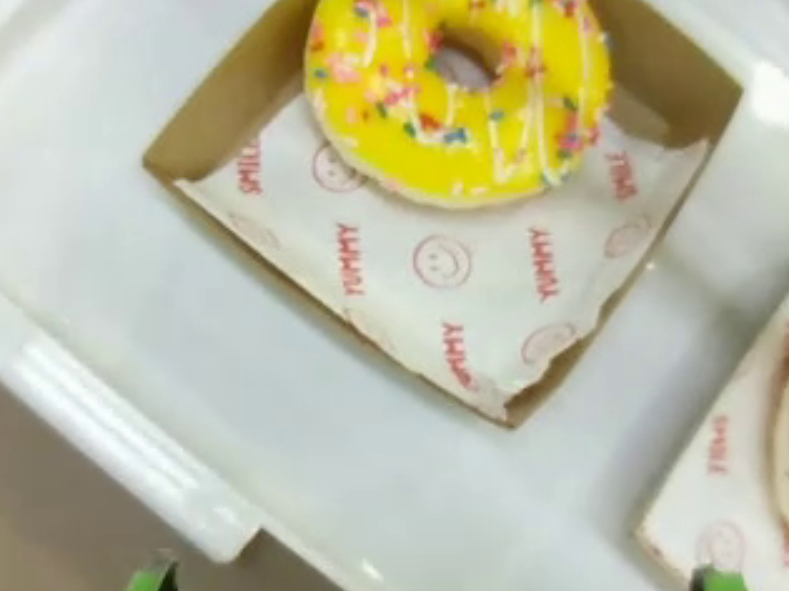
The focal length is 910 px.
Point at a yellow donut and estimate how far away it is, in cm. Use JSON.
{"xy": [442, 143], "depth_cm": 25.5}
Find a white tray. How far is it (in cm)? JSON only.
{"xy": [1, 201], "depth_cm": 25.9}
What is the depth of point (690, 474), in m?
0.278
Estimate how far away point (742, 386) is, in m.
0.284
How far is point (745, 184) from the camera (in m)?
0.296
